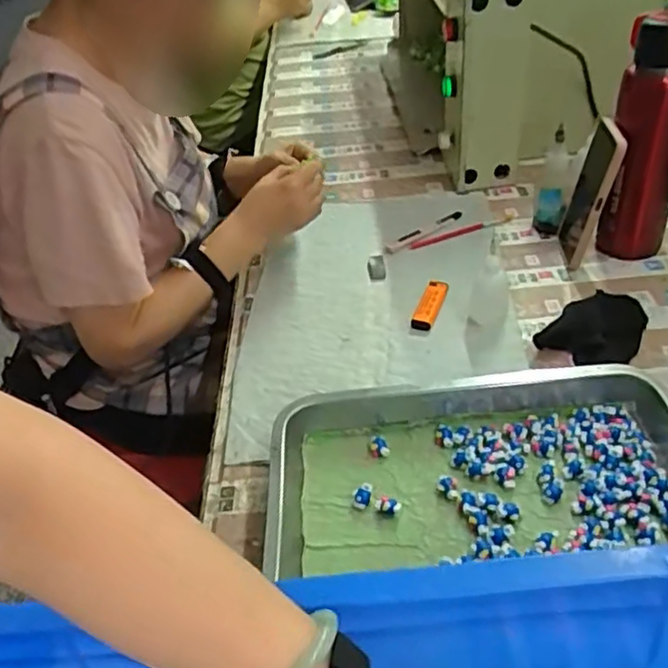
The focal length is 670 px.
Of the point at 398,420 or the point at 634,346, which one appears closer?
the point at 398,420

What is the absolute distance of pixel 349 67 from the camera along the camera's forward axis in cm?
161.5

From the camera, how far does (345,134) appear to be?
4.076ft

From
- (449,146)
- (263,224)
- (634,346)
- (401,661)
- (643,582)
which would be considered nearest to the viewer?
(643,582)

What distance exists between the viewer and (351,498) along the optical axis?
23.03 inches

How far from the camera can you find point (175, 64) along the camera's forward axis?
1044 mm

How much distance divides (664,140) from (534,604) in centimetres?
62.9

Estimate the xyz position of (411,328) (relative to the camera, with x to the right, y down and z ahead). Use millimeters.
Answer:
(89, -7, 772)

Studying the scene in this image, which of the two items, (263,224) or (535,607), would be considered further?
(263,224)

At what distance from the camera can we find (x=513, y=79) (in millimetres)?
934

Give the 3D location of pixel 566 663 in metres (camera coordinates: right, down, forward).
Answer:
(0.140, 0.198, 0.402)

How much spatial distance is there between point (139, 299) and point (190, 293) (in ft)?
0.365

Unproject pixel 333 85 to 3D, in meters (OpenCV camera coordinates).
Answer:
(-0.001, -0.550, 1.482)

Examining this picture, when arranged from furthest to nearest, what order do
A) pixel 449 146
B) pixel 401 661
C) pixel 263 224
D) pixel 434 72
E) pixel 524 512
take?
pixel 434 72
pixel 449 146
pixel 263 224
pixel 524 512
pixel 401 661

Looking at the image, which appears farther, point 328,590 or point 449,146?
point 449,146

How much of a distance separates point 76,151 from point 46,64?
0.396 feet

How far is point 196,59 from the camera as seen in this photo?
1.093 m

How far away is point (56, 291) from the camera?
0.723m

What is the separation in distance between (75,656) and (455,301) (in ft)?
1.871

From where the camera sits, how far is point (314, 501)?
23.11 inches

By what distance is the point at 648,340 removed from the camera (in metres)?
0.720

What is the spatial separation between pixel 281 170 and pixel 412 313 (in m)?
0.251

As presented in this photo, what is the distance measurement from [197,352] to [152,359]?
0.207ft
